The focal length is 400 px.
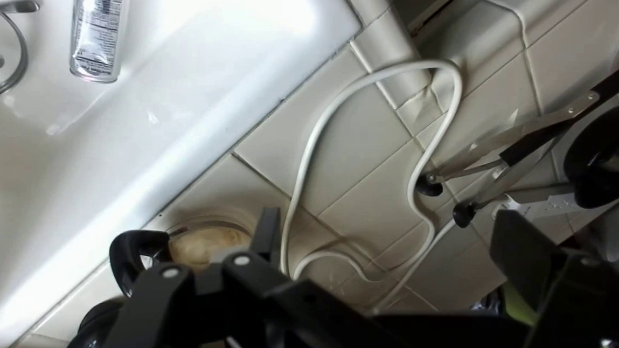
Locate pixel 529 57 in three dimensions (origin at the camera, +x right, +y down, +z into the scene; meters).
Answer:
(0.248, -0.131, 0.447)

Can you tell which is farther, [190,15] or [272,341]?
[190,15]

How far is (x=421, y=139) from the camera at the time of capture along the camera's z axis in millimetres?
470

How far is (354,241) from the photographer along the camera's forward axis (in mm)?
542

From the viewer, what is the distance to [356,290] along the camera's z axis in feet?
2.023

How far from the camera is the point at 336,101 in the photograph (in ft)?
1.281

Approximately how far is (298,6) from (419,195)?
0.303 meters

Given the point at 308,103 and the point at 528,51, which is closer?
the point at 308,103

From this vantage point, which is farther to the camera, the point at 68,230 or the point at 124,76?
the point at 124,76

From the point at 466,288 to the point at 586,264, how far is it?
2.313ft

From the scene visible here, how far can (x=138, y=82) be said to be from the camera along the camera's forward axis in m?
0.531

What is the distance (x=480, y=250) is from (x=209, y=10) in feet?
1.873

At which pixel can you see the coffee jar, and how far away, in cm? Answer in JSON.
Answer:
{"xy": [198, 245], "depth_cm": 41.8}

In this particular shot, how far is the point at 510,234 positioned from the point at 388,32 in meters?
0.273

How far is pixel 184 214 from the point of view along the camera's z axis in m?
0.413

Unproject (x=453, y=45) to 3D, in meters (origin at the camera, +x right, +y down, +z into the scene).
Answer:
(0.154, -0.138, 0.425)

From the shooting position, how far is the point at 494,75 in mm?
443

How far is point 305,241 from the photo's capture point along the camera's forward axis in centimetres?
50.3
